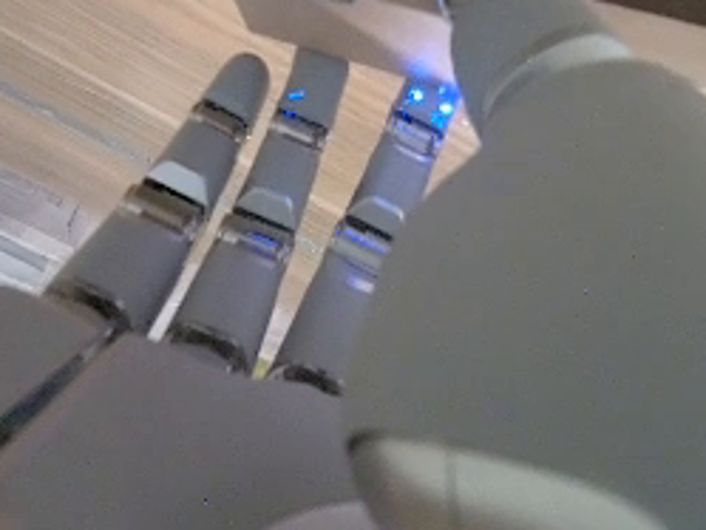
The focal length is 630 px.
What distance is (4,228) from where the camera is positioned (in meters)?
0.608

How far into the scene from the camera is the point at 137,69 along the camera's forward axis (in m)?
0.244

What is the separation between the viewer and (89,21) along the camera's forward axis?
225 mm

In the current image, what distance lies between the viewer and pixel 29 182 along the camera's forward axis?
24.01 inches

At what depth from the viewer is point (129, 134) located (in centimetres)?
32.7

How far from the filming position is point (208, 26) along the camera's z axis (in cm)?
19.2

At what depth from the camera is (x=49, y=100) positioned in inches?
13.12

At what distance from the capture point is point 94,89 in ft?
0.934
